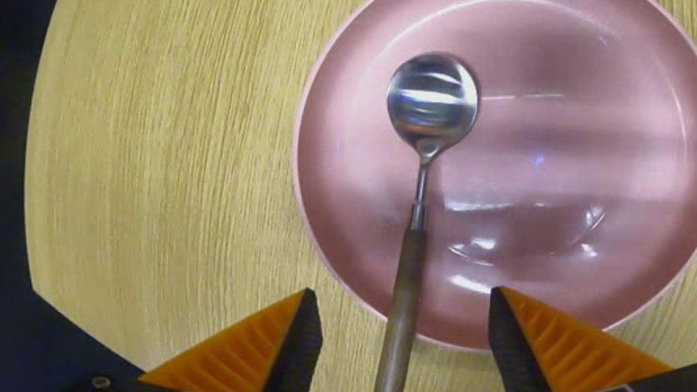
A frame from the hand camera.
Prompt: Can you see whether the point at x=157, y=206 or the pink plate seen at x=599, y=29 is farther from the camera?
Response: the point at x=157, y=206

Prompt: Can you see whether the point at x=398, y=36 or the table seen at x=180, y=70 is farther from the camera?
Response: the table seen at x=180, y=70

Prompt: Can you see whether the point at x=138, y=205 or the point at x=491, y=7 is farther from the camera?
Response: the point at x=138, y=205

Prompt: So how far is the table seen at x=180, y=70 from the pink plate seen at x=599, y=29? Roughly is fine. Write numbers in words.
Response: twenty-seven centimetres

Prompt: In the actual world, the point at x=491, y=7 is how far from the point at x=422, y=320? Roughly is fine. Write numbers in words.
Response: eighteen centimetres

Prompt: What depth would a depth sensor at the camera report for the point at x=422, y=320? Roughly is fine. Write numbers in words.
Response: twenty centimetres

Prompt: Quick one: depth of the point at x=587, y=4? Roughly is fine. Write numbers in words.
Response: sixteen centimetres

Prompt: How far from the camera would you say the point at x=309, y=131 is? Roughly is fine. Write numbers in words.
Response: twenty-one centimetres

